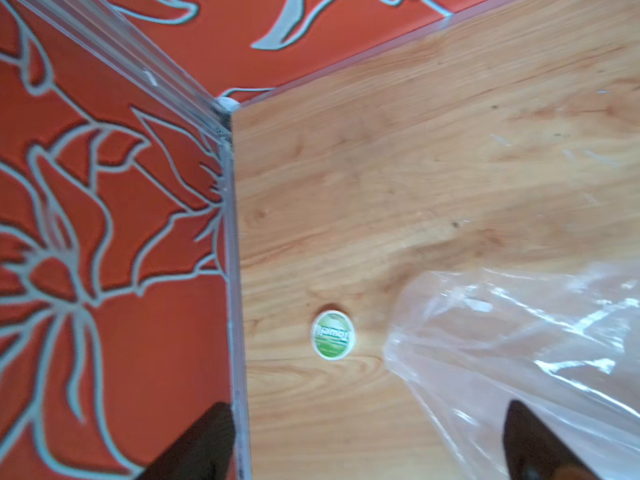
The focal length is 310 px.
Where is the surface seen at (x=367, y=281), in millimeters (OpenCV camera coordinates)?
(53, 41, 328)

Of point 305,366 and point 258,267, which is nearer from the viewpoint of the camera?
point 305,366

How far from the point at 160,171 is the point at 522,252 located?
38.5 centimetres

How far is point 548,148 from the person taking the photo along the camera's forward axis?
278mm

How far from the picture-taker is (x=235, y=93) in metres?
0.438

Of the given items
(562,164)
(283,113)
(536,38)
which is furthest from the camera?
(283,113)

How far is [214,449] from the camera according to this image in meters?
0.091

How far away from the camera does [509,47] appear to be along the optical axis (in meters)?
0.315

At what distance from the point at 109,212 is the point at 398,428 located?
1.061ft

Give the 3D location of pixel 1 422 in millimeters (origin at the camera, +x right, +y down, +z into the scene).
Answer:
(-192, 105, 222)

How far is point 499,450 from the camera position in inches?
9.75

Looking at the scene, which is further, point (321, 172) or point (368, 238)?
point (321, 172)

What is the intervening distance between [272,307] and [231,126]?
0.830 ft

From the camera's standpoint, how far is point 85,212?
0.293 meters

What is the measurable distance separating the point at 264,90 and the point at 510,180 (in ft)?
1.080

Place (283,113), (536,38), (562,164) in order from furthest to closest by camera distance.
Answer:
(283,113) → (536,38) → (562,164)

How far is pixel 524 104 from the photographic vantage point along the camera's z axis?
11.64 inches

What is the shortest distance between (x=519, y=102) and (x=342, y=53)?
0.216 m

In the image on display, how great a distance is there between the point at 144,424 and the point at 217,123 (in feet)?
1.122

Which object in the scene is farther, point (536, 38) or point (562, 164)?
point (536, 38)

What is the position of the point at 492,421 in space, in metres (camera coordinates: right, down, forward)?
(0.151, 0.148, 0.254)

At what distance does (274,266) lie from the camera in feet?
1.245

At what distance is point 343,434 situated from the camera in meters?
0.307
